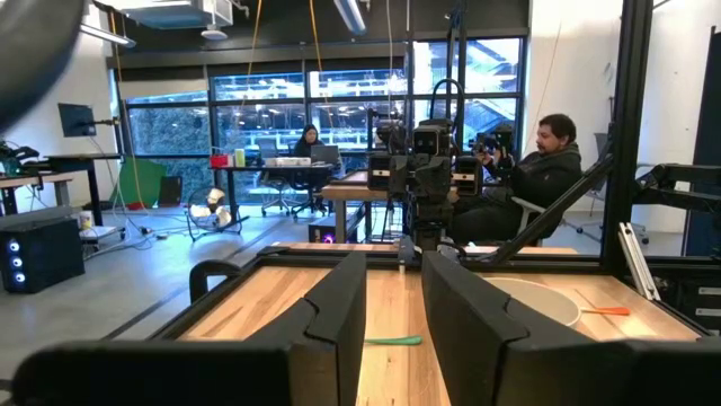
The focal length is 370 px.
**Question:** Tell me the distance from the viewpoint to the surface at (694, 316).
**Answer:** Approximately 2.2 feet.

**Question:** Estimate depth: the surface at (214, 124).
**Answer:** Approximately 15.1 feet.

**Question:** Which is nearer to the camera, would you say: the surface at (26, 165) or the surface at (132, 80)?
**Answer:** The surface at (26, 165).

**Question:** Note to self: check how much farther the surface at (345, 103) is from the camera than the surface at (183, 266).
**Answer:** Approximately 4.3 feet.

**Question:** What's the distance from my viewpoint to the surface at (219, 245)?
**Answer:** Approximately 12.1 feet.

